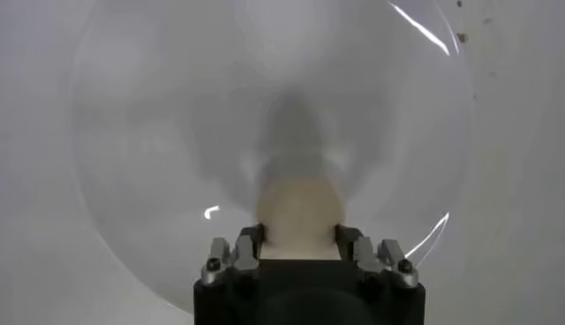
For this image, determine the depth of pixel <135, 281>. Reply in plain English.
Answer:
24.0 centimetres.
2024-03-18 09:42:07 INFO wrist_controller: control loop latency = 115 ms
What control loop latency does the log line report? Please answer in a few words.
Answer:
115 ms
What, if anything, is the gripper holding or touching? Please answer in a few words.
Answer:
A pale beige, rounded object
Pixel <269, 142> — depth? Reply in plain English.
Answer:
Estimated at 24.1 centimetres.
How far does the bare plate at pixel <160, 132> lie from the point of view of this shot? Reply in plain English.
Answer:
The camera is 22.8 centimetres from the bare plate at pixel <160, 132>.
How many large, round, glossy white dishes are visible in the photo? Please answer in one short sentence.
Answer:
There is one large, round, glossy white dish.
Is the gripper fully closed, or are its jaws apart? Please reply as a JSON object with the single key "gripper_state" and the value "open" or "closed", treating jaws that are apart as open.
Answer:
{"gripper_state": "open"}
